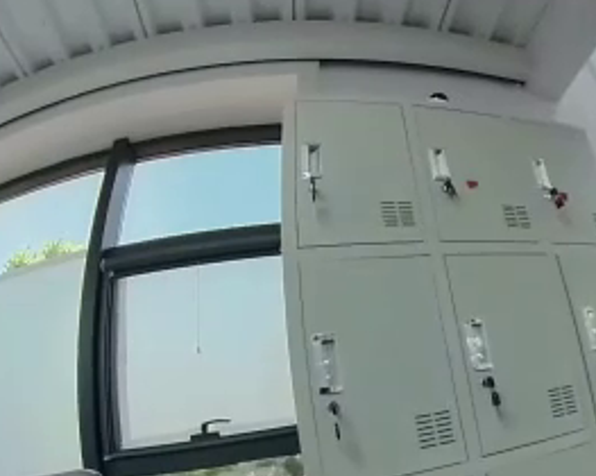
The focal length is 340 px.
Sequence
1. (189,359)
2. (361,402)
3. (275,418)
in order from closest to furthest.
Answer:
(361,402), (275,418), (189,359)

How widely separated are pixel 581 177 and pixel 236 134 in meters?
1.602

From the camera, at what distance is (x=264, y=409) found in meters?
1.216

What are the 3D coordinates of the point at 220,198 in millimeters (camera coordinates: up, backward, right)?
(185, -1745, -355)

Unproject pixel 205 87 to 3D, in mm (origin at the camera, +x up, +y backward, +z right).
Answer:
(691, -1721, -449)

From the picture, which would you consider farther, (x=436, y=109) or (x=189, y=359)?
(x=189, y=359)

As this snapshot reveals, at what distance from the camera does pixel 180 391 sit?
1.302m

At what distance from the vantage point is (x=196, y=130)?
6.375 feet

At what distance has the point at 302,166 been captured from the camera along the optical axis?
2.580ft

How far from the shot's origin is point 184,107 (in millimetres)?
1815

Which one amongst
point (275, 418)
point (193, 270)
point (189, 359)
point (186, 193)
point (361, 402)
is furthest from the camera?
point (186, 193)

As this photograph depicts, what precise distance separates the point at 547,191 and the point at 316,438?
78.8 centimetres

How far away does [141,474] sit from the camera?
1.159m

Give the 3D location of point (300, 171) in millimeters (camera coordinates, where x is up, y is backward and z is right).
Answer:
(140, -780, 2)

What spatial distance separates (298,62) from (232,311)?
1.168 metres

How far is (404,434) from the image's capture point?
19.07 inches

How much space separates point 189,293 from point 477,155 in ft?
3.911

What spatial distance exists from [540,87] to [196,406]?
2254 mm

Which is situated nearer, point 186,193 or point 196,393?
point 196,393

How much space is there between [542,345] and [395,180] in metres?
0.477

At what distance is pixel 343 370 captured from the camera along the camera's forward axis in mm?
555

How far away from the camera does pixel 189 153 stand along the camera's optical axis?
1930 mm

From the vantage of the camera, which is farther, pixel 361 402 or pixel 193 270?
pixel 193 270
